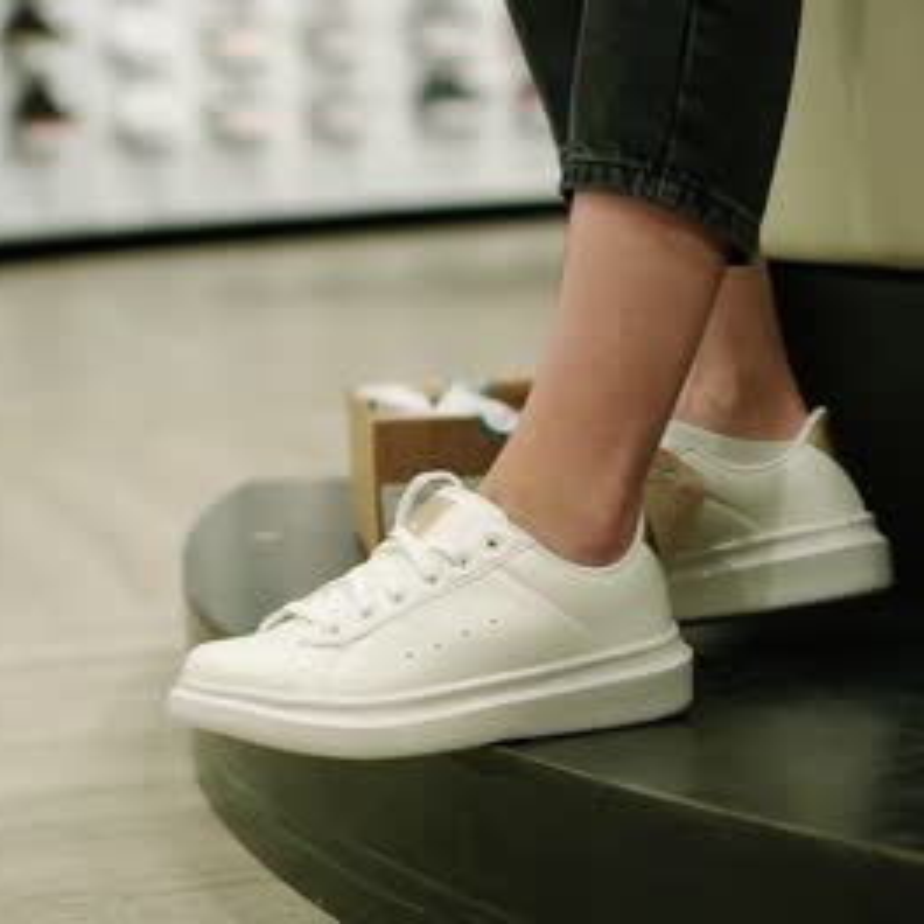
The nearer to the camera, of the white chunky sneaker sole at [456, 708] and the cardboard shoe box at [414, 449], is the white chunky sneaker sole.
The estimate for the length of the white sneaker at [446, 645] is 25 centimetres.
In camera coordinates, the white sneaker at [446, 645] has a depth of 150 centimetres.
